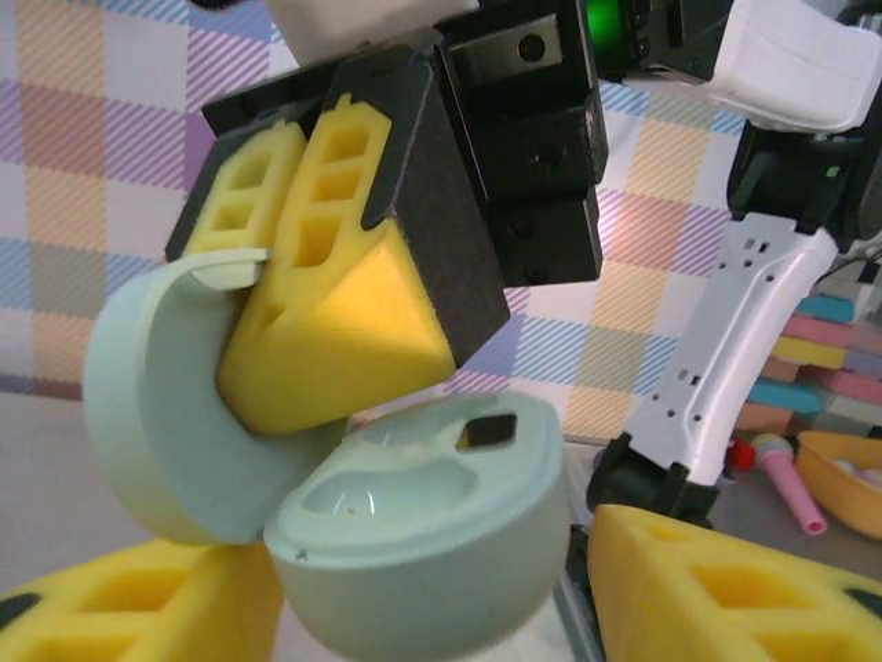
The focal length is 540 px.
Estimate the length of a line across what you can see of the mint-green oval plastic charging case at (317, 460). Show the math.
Actual size ≈ 6.3 cm
Edges: (92, 338), (551, 587)
Apparent size = √((551 − 92)² + (587 − 338)²) = 522 px
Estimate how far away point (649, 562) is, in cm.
7.0
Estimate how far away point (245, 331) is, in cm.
8.5
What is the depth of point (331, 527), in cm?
6.5
